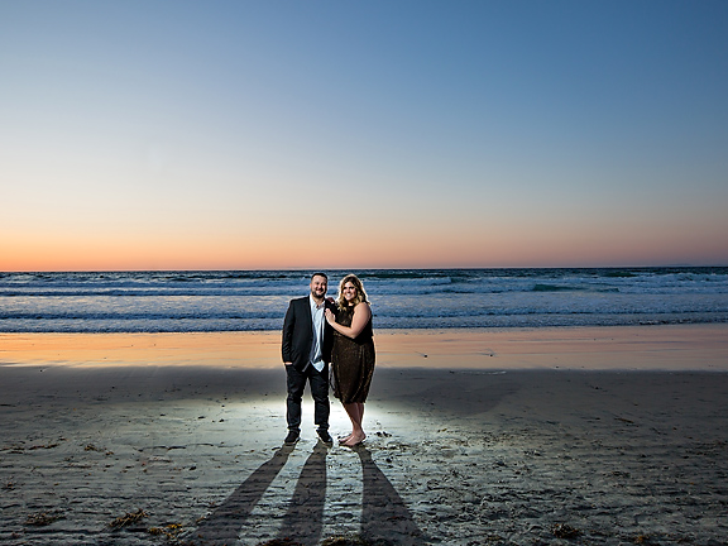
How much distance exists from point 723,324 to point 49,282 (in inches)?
1428

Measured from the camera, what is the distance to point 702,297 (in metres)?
27.3

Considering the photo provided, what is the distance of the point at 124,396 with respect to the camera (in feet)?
26.4

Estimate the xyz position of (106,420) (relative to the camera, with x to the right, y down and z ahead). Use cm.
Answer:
(-305, 175, 674)

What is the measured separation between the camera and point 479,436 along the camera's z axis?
637 cm

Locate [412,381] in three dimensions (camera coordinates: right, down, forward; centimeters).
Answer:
(74, 171, 936)

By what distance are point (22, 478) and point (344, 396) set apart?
2.99 meters

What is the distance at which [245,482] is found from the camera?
4901 millimetres

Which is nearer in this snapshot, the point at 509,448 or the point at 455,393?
the point at 509,448

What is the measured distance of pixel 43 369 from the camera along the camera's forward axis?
32.6ft

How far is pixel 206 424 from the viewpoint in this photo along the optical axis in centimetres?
665

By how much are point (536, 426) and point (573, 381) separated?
2902 mm

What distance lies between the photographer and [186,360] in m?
11.1

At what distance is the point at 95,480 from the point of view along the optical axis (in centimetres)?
480

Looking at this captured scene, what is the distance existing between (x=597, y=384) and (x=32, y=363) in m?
9.86

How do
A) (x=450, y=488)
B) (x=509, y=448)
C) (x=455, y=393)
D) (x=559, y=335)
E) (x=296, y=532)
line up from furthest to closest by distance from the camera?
1. (x=559, y=335)
2. (x=455, y=393)
3. (x=509, y=448)
4. (x=450, y=488)
5. (x=296, y=532)

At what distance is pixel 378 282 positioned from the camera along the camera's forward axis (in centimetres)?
4114

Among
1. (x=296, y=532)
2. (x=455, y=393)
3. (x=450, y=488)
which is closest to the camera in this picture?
(x=296, y=532)

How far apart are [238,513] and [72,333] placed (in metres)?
13.7

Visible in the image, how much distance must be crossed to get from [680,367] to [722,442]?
484cm

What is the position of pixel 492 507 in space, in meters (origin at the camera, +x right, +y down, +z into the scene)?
(0.94, 1.75, 4.49)

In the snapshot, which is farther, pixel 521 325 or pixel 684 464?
pixel 521 325

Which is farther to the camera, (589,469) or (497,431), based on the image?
(497,431)
